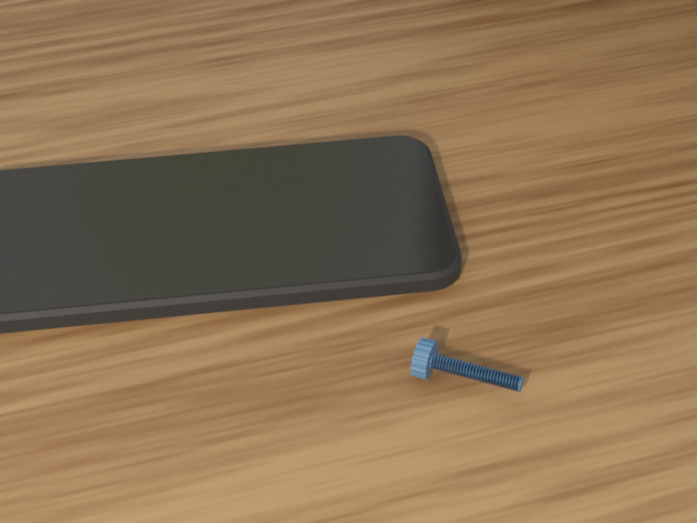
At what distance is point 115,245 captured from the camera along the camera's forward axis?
468 millimetres

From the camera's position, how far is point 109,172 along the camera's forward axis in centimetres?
49.8

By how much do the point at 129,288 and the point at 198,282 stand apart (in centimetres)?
2.2

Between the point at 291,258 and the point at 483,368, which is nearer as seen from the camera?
the point at 483,368

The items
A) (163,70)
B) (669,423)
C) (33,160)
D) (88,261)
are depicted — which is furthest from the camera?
(163,70)

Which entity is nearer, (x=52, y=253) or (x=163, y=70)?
(x=52, y=253)

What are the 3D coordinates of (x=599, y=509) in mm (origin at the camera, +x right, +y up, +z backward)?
(69, -68, -394)

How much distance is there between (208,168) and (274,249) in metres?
0.050

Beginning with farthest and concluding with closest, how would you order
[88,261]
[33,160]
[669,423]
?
[33,160] → [88,261] → [669,423]

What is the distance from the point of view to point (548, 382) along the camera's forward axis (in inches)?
16.97

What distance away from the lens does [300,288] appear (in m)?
0.453

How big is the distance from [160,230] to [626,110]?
0.602 feet

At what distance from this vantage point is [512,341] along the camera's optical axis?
0.444 meters

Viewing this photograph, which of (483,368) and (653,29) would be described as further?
(653,29)

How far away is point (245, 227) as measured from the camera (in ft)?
1.557

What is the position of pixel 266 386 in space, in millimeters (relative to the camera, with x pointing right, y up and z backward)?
(-25, -38, -431)

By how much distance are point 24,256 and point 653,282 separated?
204 mm

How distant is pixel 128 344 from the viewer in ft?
1.460

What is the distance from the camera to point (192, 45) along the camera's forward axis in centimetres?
57.4

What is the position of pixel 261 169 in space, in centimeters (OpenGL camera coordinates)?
(-3.0, 3.2, -49.8)

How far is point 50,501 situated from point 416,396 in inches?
4.34

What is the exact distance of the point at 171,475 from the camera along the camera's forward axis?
40.5cm

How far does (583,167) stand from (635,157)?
0.067 ft
